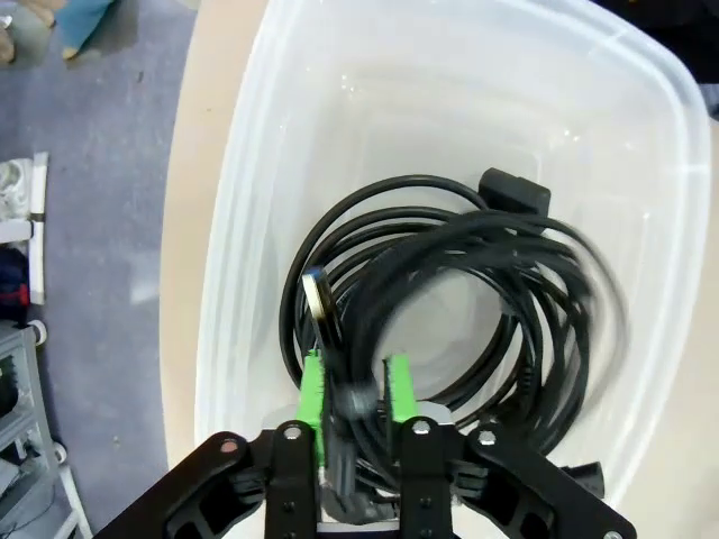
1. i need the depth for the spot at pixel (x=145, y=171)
About 106.6 cm.
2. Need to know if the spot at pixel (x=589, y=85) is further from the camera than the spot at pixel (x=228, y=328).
Yes.
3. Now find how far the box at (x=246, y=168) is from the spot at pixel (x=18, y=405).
About 145.5 cm.
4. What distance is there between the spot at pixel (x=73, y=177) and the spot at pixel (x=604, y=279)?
About 138.2 cm.
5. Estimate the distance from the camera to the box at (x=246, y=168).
About 13.4 cm.
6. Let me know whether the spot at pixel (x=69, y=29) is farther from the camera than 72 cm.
Yes.
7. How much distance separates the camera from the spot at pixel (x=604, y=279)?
About 20.9 cm.
